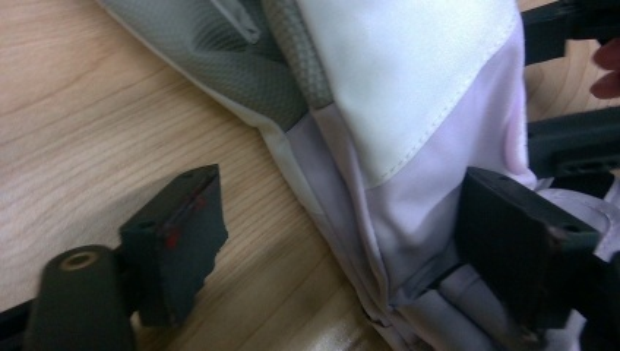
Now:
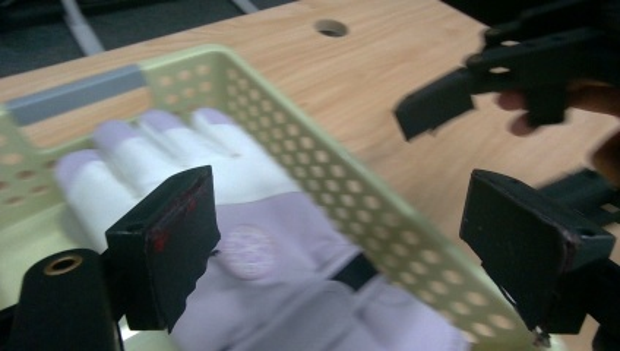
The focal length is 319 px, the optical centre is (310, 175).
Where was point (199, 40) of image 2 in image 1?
out of view
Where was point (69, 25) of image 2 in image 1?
out of view
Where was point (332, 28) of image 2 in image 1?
out of view
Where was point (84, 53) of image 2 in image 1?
out of view
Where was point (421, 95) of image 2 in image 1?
moved
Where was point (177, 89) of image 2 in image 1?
out of view
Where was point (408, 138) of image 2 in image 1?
moved
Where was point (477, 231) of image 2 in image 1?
on the gripper
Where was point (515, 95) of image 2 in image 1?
moved
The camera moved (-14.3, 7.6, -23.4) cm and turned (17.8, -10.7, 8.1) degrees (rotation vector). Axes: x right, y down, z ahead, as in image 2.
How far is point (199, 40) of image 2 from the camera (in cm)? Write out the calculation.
Same point in image 1: out of view, so can't triangulate
Depth ≈ 39.3 cm
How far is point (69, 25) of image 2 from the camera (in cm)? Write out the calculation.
Same point in image 1: out of view, so can't triangulate
Depth ≈ 134.3 cm
